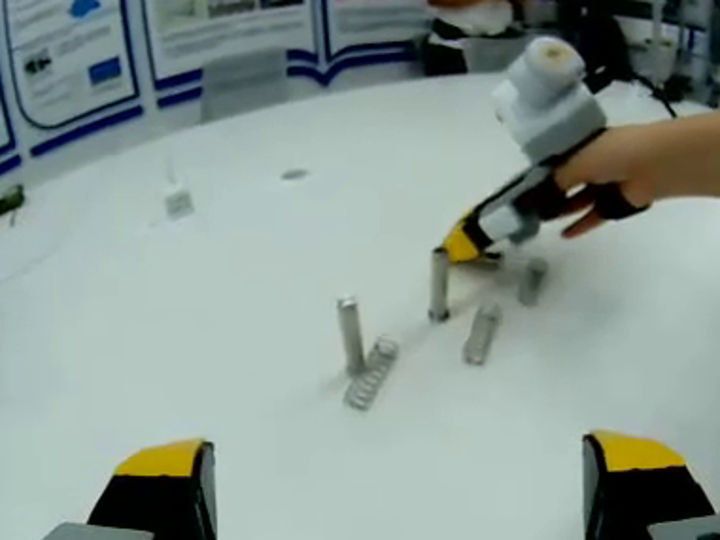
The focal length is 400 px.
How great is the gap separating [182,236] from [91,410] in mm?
251

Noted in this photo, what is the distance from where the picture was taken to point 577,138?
22.5 centimetres

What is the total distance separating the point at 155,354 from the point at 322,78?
7.536 ft

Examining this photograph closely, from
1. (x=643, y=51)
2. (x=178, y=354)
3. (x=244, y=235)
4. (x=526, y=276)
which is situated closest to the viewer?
(x=178, y=354)

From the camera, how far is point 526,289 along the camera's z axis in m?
0.30

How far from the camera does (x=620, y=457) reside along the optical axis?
0.08m

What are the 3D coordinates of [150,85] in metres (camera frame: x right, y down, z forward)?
(-1.121, -0.945, 1.735)

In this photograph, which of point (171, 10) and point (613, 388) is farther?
point (171, 10)

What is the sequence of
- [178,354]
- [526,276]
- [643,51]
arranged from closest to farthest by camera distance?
[178,354]
[526,276]
[643,51]

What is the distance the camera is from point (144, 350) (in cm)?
29.1

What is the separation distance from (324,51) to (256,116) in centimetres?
147.7

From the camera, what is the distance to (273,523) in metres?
0.17

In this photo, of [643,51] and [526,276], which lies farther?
[643,51]

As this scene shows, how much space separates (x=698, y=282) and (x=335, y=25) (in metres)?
2.37

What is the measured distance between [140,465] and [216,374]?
0.19m

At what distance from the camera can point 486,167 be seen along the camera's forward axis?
53.4 cm

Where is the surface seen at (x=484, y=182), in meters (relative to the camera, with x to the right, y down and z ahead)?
(0.160, -0.113, 0.489)

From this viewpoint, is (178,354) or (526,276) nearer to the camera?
(178,354)

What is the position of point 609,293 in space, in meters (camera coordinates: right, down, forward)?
(0.209, 0.022, 0.290)

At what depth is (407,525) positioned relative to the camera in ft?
0.56

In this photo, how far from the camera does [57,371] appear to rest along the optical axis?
0.27 metres

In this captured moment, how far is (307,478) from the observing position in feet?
0.65

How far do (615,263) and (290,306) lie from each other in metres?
0.30
